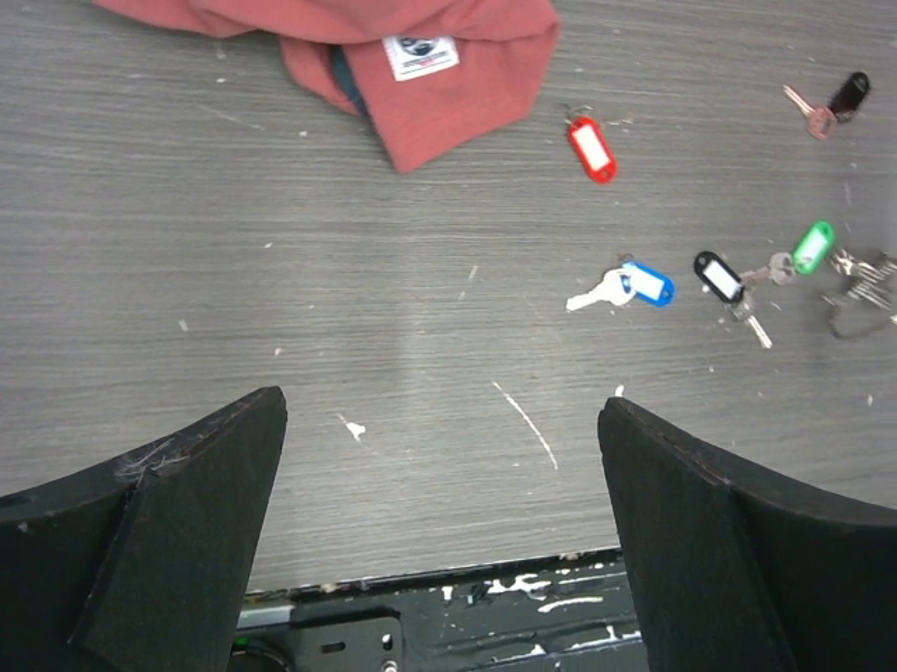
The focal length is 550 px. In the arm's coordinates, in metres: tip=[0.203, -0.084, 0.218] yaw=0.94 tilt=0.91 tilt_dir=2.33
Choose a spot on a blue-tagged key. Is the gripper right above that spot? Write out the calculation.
Blue-tagged key: at (652, 286)
Where the gripper would land: (368, 365)
Offset right in the image: about 0.202 m
Offset up in the image: about 0.059 m
Image right, in the arm's axes = (cos(yaw), sin(yaw)) = (cos(0.94), sin(0.94)) = (0.590, 0.808)
Image up, in the arm's axes = (-sin(yaw), cos(yaw)) = (-0.808, 0.590)
Move = offset right * image right + offset up * image up = 0.202 * (0.590, 0.808) + 0.059 * (-0.808, 0.590) = (0.072, 0.198) m
Target = tip + move = (0.203, -0.084) + (0.072, 0.198) = (0.275, 0.114) m
Length of the move = sqrt(0.072^2 + 0.198^2) = 0.211 m
Lined up (within 0.02 m)? 0.211 >= 0.02, so no
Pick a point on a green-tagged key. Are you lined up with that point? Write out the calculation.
Green-tagged key: at (817, 241)
Where the gripper would land: (368, 365)
Offset right in the image: about 0.350 m
Offset up in the image: about 0.100 m
Image right, in the arm's axes = (cos(yaw), sin(yaw)) = (cos(0.94), sin(0.94)) = (0.590, 0.808)
Image up, in the arm's axes = (-sin(yaw), cos(yaw)) = (-0.808, 0.590)
Move = offset right * image right + offset up * image up = 0.350 * (0.590, 0.808) + 0.100 * (-0.808, 0.590) = (0.126, 0.342) m
Target = tip + move = (0.203, -0.084) + (0.126, 0.342) = (0.329, 0.258) m
Length of the move = sqrt(0.126^2 + 0.342^2) = 0.364 m
Lined up (within 0.02 m)? 0.364 >= 0.02, so no
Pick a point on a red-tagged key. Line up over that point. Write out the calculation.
Red-tagged key: at (583, 133)
Where the gripper would land: (368, 365)
Offset right in the image: about 0.144 m
Offset up in the image: about 0.162 m
Image right, in the arm's axes = (cos(yaw), sin(yaw)) = (cos(0.94), sin(0.94)) = (0.590, 0.808)
Image up, in the arm's axes = (-sin(yaw), cos(yaw)) = (-0.808, 0.590)
Move = offset right * image right + offset up * image up = 0.144 * (0.590, 0.808) + 0.162 * (-0.808, 0.590) = (-0.046, 0.212) m
Target = tip + move = (0.203, -0.084) + (-0.046, 0.212) = (0.157, 0.128) m
Length of the move = sqrt((-0.046)^2 + 0.212^2) = 0.217 m
Lined up already (within 0.02 m)? 0.217 >= 0.02, so no
